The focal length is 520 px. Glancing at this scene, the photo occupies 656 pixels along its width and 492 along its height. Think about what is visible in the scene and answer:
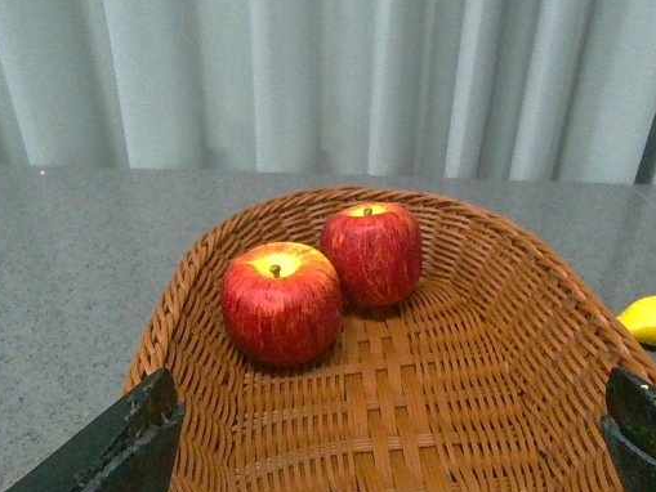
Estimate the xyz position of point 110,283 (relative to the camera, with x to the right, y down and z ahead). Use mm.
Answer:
(-177, 31, 418)

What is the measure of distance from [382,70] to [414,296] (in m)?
0.330

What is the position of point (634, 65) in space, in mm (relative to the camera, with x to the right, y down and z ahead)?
(351, -207, 587)

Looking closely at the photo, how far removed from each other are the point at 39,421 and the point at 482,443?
0.803ft

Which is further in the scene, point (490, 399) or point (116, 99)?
point (116, 99)

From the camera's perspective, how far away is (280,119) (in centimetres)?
63.1

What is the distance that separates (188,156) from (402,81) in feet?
0.941

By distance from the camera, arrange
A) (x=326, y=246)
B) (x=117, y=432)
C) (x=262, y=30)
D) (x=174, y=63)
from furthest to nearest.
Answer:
(x=174, y=63) → (x=262, y=30) → (x=326, y=246) → (x=117, y=432)

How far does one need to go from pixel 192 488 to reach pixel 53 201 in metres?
0.468

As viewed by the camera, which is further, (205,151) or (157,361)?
(205,151)

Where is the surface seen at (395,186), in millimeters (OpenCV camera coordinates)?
(82, -72, 629)

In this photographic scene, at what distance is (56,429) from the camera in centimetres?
28.2

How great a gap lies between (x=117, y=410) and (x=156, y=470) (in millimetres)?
14

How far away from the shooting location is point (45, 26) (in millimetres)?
613

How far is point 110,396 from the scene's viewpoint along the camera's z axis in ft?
1.001

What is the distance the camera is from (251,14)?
0.571 metres

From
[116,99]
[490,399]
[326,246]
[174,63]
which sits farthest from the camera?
[116,99]

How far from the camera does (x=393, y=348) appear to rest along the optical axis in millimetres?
329

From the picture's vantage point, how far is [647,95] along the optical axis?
0.595 meters

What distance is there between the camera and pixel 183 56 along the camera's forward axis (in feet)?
2.057

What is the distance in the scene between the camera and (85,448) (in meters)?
0.073

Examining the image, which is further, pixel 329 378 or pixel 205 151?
pixel 205 151

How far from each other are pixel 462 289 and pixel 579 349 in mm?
120
